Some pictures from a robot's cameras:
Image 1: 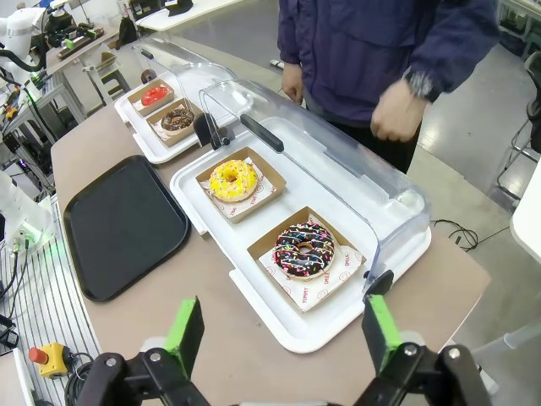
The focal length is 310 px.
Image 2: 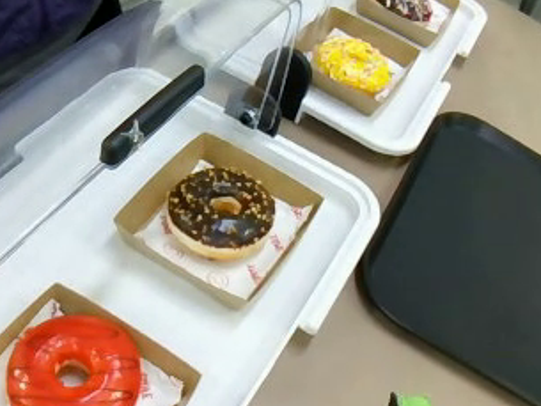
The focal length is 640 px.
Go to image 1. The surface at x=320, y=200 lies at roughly 0.525 meters from the camera.
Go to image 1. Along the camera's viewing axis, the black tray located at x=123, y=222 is 0.632 meters out.
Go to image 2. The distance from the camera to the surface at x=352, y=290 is 0.556 meters.
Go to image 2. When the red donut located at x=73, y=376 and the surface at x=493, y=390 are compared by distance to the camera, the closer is the red donut located at x=73, y=376.
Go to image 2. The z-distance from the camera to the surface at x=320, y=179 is 0.610 meters.
